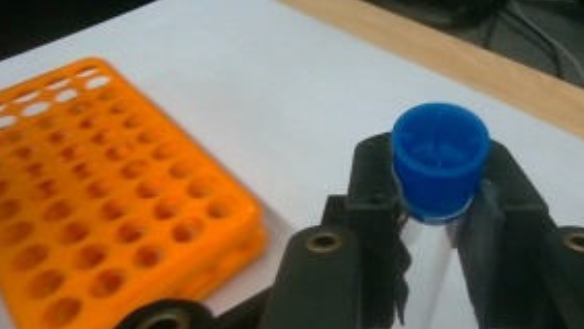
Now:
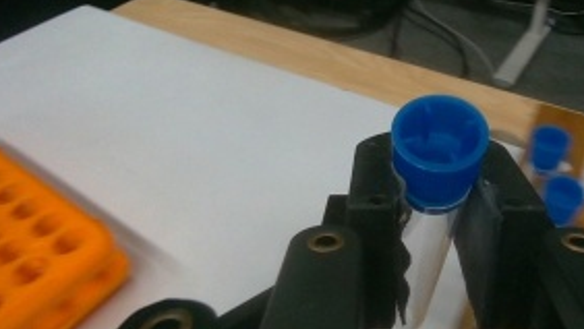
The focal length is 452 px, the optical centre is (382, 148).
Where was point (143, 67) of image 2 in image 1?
[274, 42]
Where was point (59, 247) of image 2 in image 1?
[211, 211]
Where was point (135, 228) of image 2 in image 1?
[267, 201]
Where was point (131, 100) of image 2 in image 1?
[263, 73]
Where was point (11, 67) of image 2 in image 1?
[155, 28]
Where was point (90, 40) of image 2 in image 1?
[224, 10]
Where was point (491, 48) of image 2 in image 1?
out of view
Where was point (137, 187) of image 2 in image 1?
[269, 160]
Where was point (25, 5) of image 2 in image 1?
out of view
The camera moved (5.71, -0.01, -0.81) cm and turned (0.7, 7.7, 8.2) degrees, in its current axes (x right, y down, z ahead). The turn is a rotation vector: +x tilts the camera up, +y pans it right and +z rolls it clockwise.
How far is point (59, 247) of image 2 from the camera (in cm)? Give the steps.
In image 1: (211, 211)
Lens distortion: small
Without the rotation = (211, 211) rotated by (-0.7, -7.7, -8.2) degrees = (149, 251)
Disparity in x = 149 − 59 = 90 px
Pixels from centre = 149 − 382 = -233 px
Depth = (focal length × move right − pixels from centre × move ahead) / disparity = (452 × 5.71 − (-233) × (-0.81)) / 90 = (2580.92 − 188.73) / 90 = 2392.19 / 90 = 26.6 cm
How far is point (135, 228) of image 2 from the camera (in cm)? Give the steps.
In image 1: (267, 201)
Lens distortion: small
Without the rotation = (267, 201) rotated by (-0.7, -7.7, -8.2) degrees = (209, 230)
Disparity in x = 209 − 135 = 74 px
Pixels from centre = 209 − 382 = -173 px
Depth = (focal length × move right − pixels from centre × move ahead) / disparity = (452 × 5.71 − (-173) × (-0.81)) / 74 = (2580.92 − 140.13) / 74 = 2440.79 / 74 = 33.0 cm
